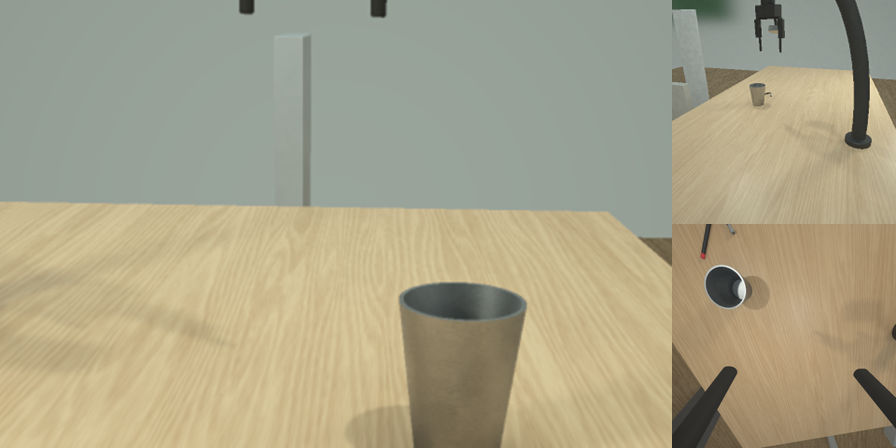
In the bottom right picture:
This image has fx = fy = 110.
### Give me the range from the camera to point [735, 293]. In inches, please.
12.5

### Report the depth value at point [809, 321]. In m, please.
0.354

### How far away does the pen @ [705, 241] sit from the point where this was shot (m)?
0.272

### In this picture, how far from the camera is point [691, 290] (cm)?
31.7

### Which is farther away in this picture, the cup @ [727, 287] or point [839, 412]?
point [839, 412]

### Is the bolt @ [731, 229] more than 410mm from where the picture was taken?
no

